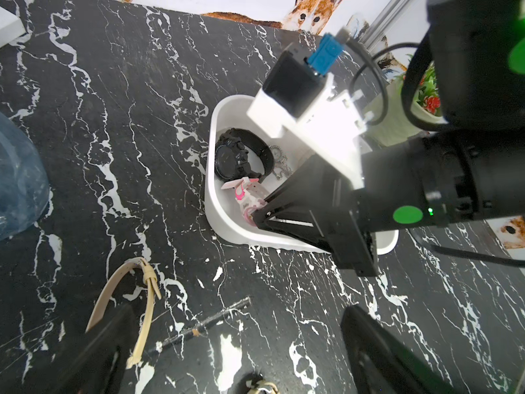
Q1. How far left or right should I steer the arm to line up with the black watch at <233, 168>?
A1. 0.2 inches left

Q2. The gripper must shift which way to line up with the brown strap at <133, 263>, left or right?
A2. left

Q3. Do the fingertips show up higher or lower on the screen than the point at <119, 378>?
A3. higher

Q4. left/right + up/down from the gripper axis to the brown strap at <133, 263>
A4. 3.7 inches left, 2.1 inches down

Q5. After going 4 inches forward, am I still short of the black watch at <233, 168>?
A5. yep

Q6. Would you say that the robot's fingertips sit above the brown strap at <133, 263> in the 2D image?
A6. nope

